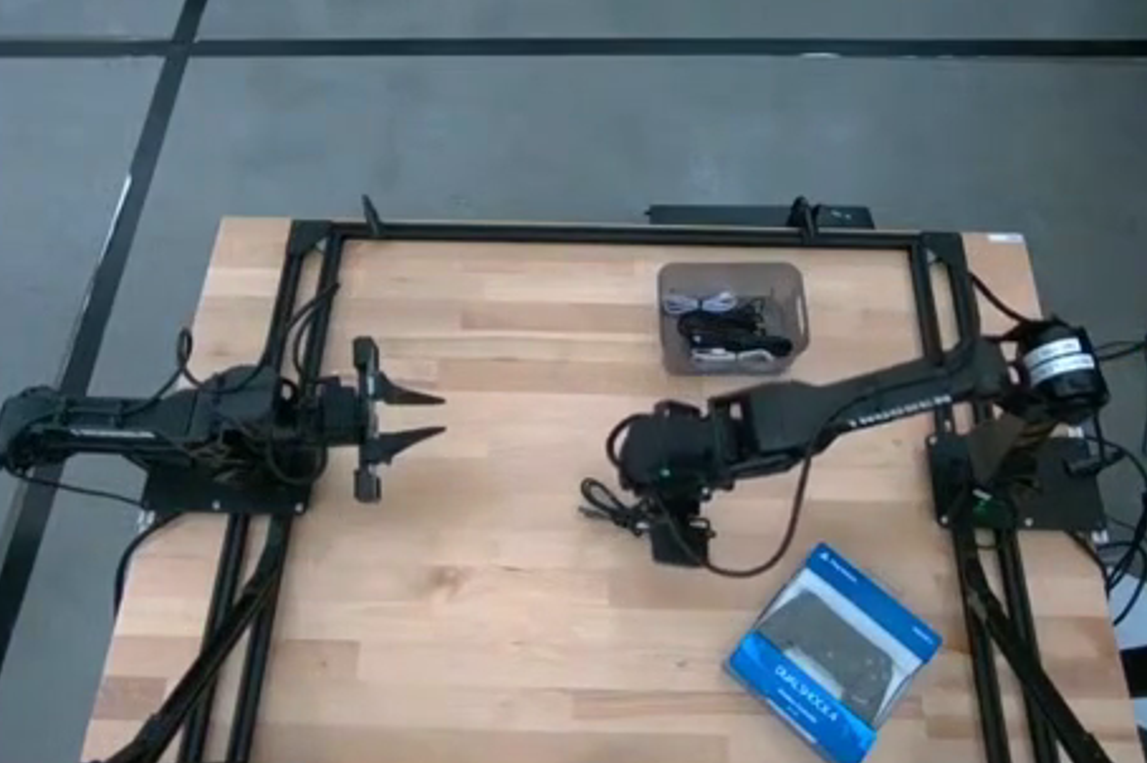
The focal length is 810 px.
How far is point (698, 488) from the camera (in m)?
0.835
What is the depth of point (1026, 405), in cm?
67.3
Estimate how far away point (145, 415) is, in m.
0.868
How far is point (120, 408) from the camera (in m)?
0.870
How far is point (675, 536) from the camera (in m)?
0.837
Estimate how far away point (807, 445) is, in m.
0.725
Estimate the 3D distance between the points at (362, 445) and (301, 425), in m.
0.068
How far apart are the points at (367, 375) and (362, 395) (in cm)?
2.4
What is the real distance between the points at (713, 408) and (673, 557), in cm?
17.0
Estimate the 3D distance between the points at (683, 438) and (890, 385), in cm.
18.7
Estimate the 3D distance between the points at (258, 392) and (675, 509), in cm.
44.3
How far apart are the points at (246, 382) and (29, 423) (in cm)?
26.8
